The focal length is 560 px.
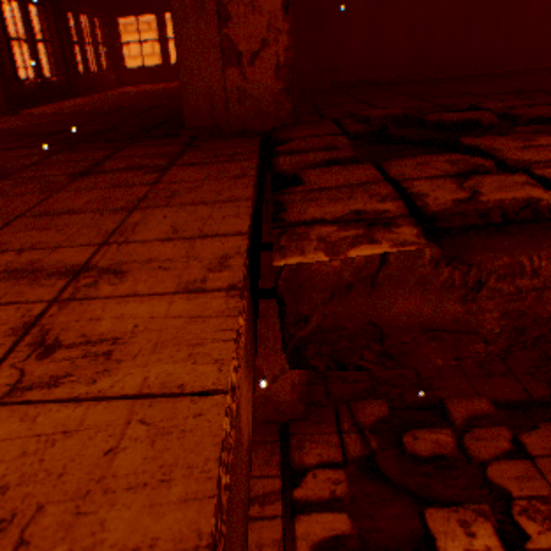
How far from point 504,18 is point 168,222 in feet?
29.1

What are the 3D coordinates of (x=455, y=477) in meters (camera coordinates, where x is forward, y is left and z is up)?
(5.12, -1.67, -1.91)

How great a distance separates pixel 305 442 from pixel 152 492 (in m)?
5.06

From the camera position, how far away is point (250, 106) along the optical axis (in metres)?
5.02

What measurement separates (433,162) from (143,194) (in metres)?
1.48

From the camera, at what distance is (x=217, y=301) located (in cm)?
153

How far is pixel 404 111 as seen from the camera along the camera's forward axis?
562cm

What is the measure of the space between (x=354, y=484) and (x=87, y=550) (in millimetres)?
4822

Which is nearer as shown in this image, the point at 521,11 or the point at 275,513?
the point at 275,513

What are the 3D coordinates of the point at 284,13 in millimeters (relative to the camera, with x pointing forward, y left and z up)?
(4802, -46, 1989)

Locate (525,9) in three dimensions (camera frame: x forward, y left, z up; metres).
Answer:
(9.49, -3.72, 3.87)

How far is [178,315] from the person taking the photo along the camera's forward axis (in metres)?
1.45

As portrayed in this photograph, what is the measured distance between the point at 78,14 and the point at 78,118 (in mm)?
9070

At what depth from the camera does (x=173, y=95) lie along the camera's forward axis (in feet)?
39.0

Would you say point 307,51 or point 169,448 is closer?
point 169,448

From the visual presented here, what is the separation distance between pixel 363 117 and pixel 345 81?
17.0 ft

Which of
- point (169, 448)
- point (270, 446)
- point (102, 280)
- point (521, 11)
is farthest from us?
point (521, 11)

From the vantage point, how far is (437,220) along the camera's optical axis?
7.18ft

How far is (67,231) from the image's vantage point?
7.72 ft

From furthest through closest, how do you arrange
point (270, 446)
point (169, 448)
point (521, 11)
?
point (521, 11) > point (270, 446) > point (169, 448)

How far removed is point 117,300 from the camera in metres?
1.58

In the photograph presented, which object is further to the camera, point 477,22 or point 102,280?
point 477,22

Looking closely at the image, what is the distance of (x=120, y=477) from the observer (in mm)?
850
